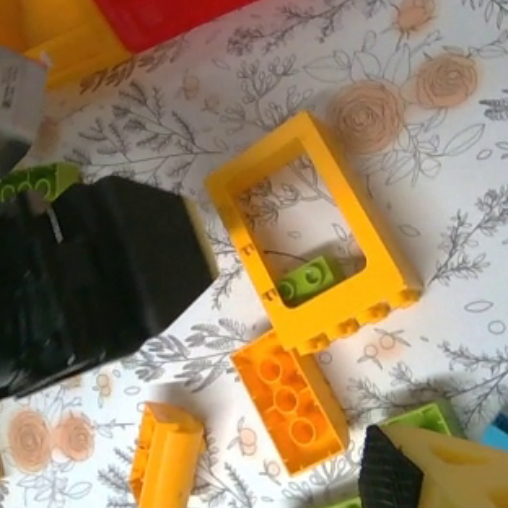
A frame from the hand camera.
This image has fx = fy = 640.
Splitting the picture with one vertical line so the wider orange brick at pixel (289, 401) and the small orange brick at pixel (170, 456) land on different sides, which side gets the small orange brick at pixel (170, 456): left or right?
Left
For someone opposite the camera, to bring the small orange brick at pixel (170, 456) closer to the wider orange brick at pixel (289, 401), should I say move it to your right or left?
Left
